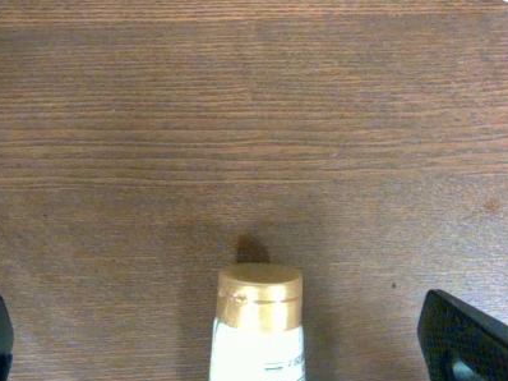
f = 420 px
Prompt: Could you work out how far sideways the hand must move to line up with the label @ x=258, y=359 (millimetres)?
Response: right 21

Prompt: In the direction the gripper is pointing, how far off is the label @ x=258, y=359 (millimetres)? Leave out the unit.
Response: 79

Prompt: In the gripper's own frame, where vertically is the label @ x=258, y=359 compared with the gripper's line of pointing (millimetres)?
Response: down 111

